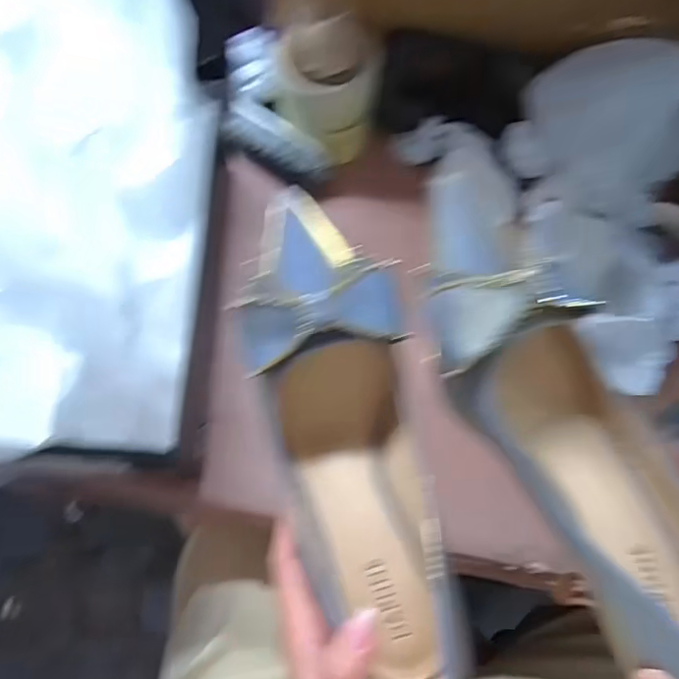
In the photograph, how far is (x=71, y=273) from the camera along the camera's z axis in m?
0.34

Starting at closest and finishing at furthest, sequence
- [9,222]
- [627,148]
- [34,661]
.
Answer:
1. [9,222]
2. [627,148]
3. [34,661]

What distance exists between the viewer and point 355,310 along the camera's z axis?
0.26m

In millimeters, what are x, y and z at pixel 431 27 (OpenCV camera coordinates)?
(78, -267, 506)

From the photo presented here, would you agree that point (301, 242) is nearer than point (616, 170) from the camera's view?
Yes

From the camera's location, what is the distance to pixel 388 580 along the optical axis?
26.7 cm

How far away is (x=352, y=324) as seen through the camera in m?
0.26

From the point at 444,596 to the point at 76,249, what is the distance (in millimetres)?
291

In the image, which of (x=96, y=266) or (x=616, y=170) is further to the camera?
(x=616, y=170)

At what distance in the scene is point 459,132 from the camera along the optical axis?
0.52m

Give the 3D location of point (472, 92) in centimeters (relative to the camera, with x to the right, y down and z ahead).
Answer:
(21.8, -40.8, 97.9)

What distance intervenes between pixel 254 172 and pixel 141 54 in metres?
0.16

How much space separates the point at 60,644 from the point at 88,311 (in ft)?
3.01

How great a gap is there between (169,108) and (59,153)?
0.08 metres

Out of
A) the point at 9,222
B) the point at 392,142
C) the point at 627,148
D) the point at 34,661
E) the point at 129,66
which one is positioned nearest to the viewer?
the point at 9,222

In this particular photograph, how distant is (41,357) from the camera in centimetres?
33.1

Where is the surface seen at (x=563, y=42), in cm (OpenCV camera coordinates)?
(18.4, -24.5, 49.4)

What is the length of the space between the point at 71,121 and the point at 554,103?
368 millimetres

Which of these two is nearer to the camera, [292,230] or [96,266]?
[292,230]

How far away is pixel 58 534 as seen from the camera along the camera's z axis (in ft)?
3.29

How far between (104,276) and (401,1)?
1.133 feet

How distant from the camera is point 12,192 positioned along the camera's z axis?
330 millimetres

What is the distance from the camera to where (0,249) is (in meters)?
0.32
